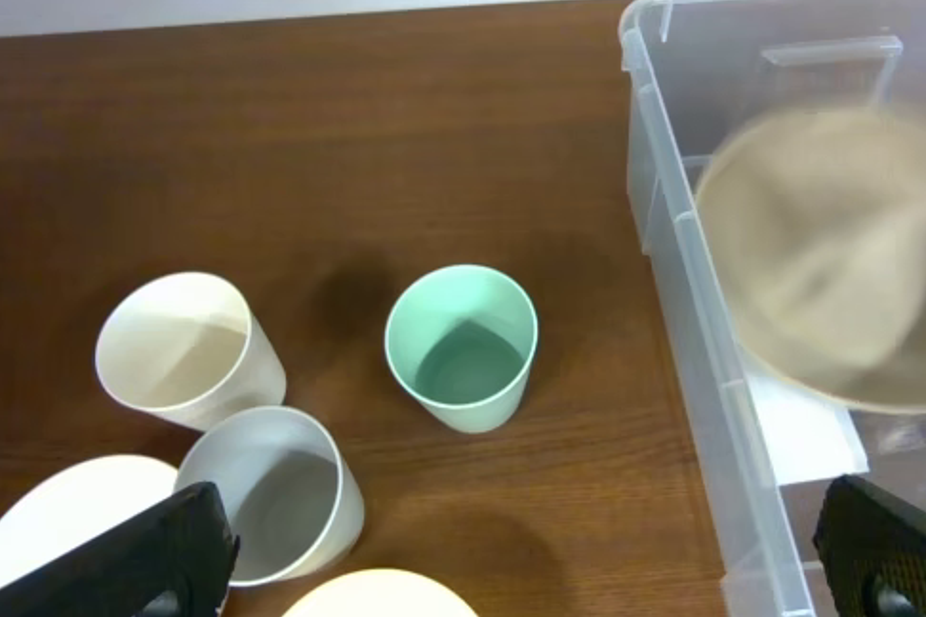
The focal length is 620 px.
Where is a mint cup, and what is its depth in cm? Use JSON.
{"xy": [463, 320], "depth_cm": 37.0}
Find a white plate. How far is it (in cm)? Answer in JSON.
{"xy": [380, 600], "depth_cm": 30.5}
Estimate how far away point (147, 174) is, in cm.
47.5
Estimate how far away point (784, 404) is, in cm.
37.8
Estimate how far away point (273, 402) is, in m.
0.371
